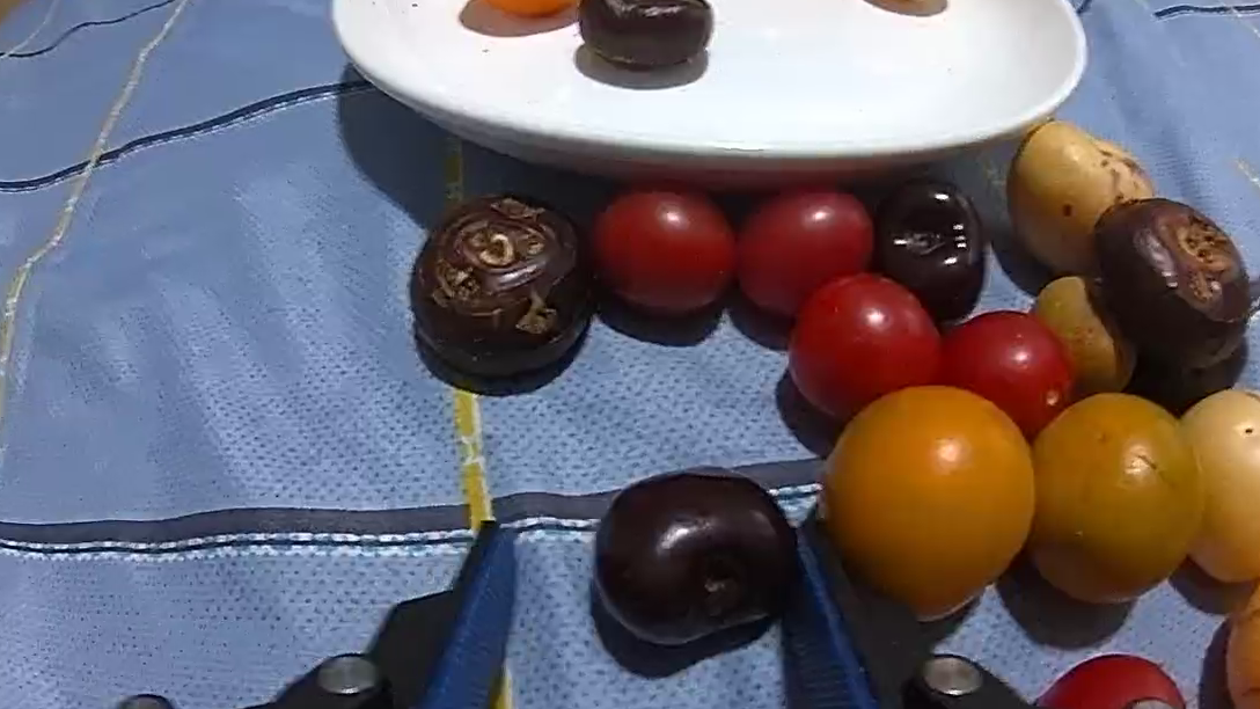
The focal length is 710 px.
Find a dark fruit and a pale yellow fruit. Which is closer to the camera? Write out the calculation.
Dark fruit: pixel (691, 555), depth ≈ 10.4 cm
Pale yellow fruit: pixel (1071, 174), depth ≈ 14.3 cm
Compare the depths: 10.4 < 14.3
Closer to the camera: dark fruit
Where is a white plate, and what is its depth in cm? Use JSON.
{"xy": [820, 80], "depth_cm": 20.7}
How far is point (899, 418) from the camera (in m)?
0.107
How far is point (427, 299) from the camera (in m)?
0.142
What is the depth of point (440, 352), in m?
0.146
